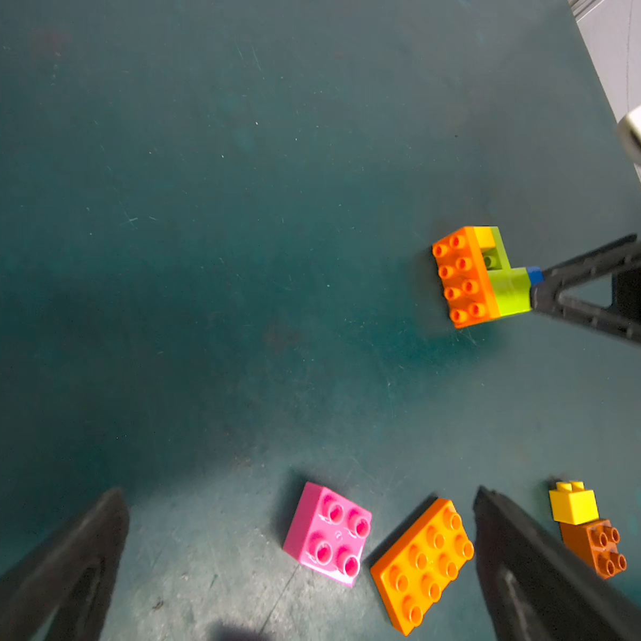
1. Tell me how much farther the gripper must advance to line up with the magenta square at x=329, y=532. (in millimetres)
Around 43 millimeters.
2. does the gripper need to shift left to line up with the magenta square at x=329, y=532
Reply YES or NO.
NO.
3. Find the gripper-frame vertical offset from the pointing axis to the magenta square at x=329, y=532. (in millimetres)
Down by 74 millimeters.
